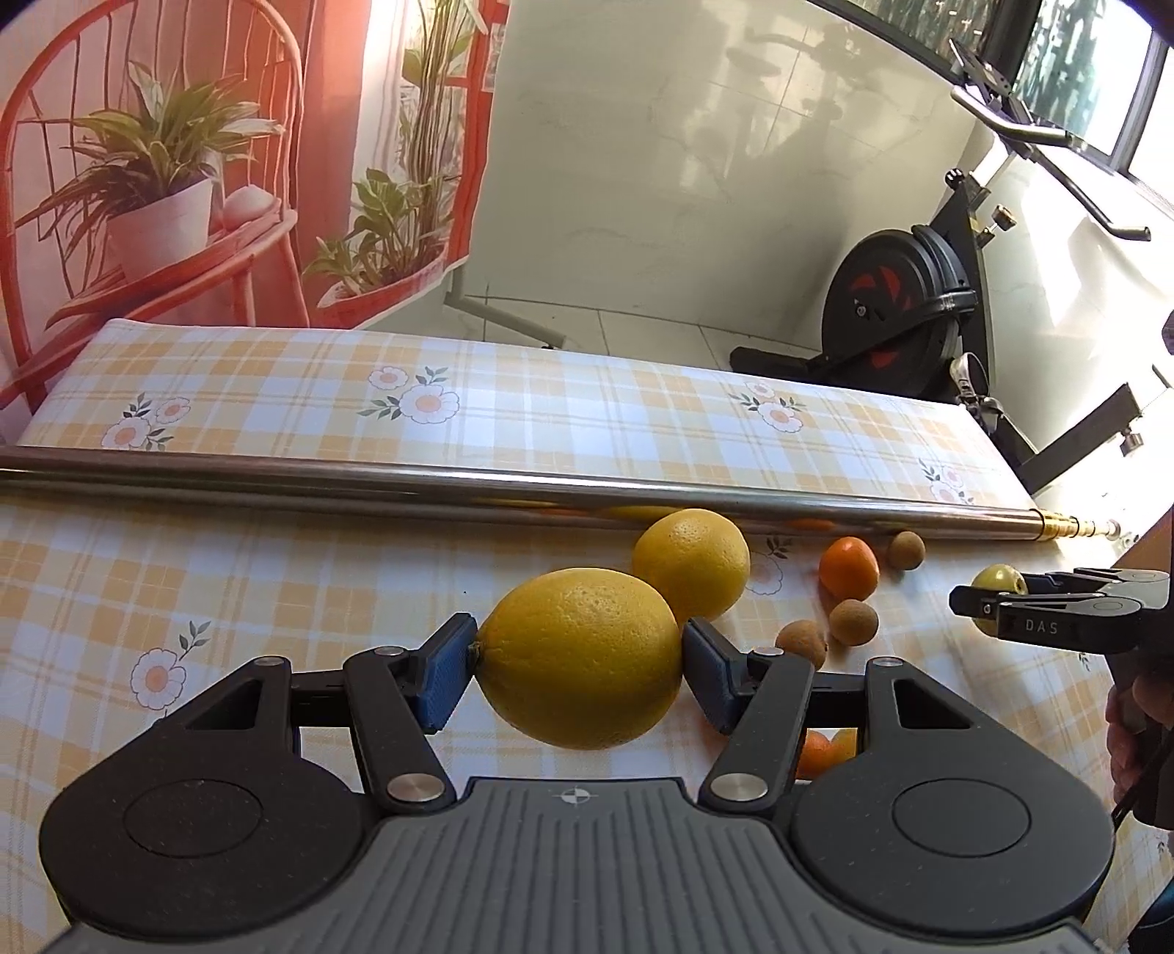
To grasp the large yellow citrus at (580, 650), the gripper must open about 5.2 centimeters.
Between the small brown fruit at (853, 621) and the large yellow citrus at (580, 650), the greater distance from the camera belongs to the small brown fruit.
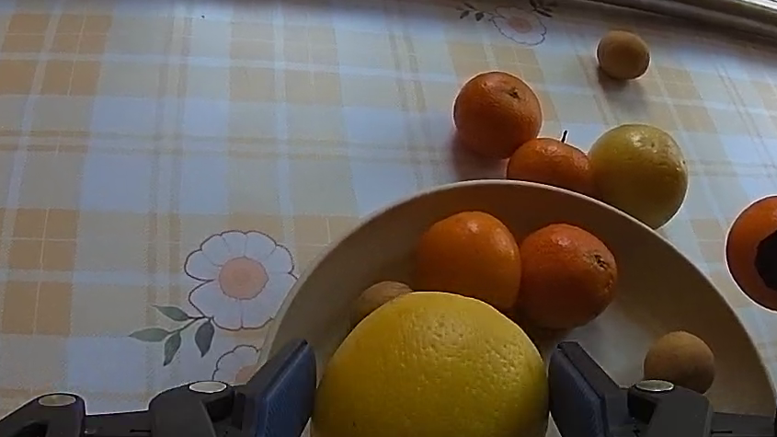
To grasp the lemon at (637, 166), the gripper must open about 4.5 centimeters.
Between the lemon at (637, 166) and the orange at (469, 250), the greater distance from the camera belongs to the lemon.
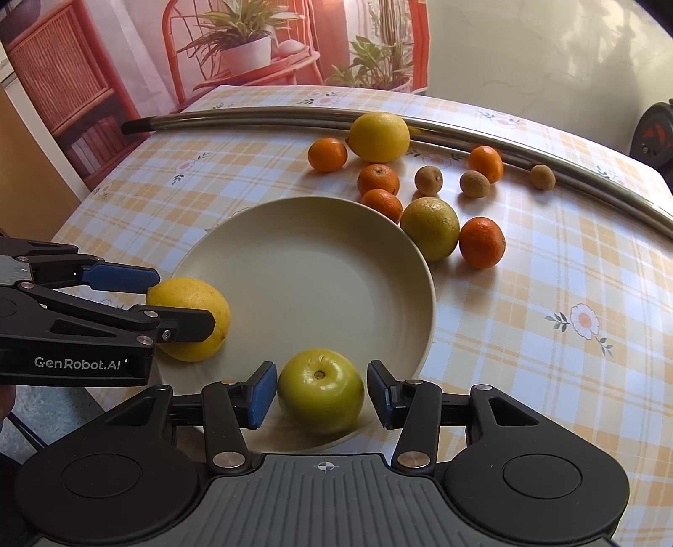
To grasp the green apple, the gripper must open about 3.7 centimeters.
Between the bowl and the green apple, the greater distance from the camera belongs to the bowl.
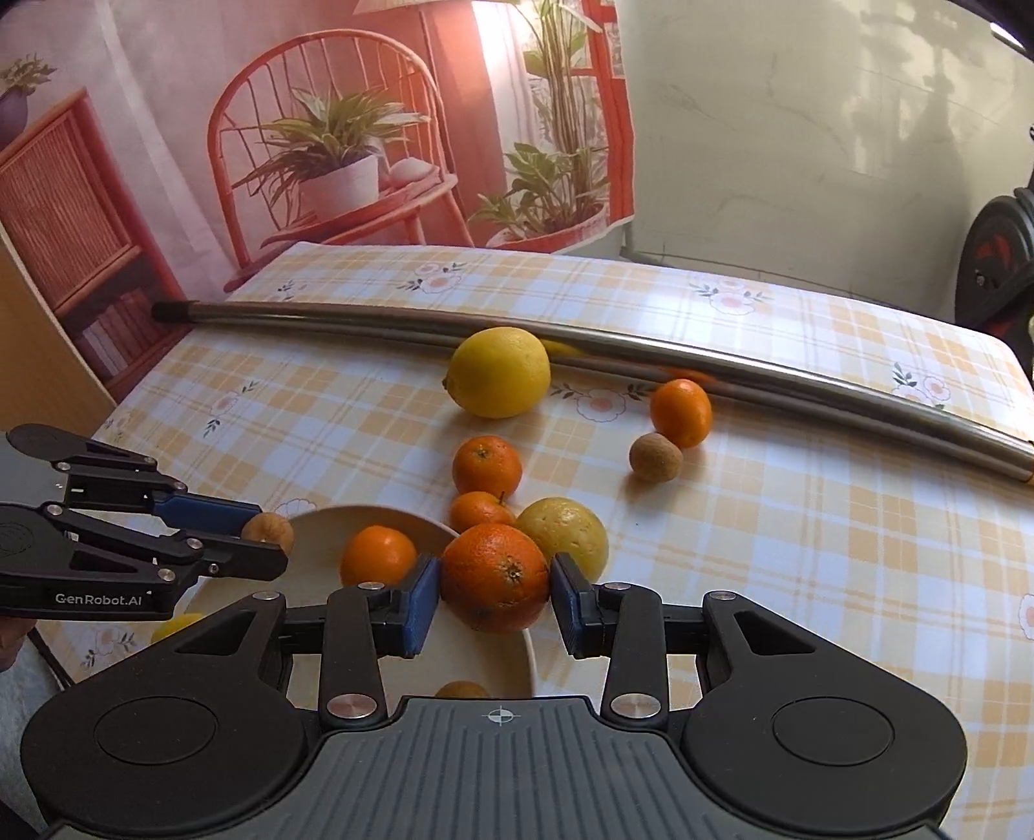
To grasp the big lemon at (497, 375), the gripper must open about 6.2 centimeters.
Between the large orange at (493, 570) and the cream plate, the greater distance from the camera belongs to the cream plate.
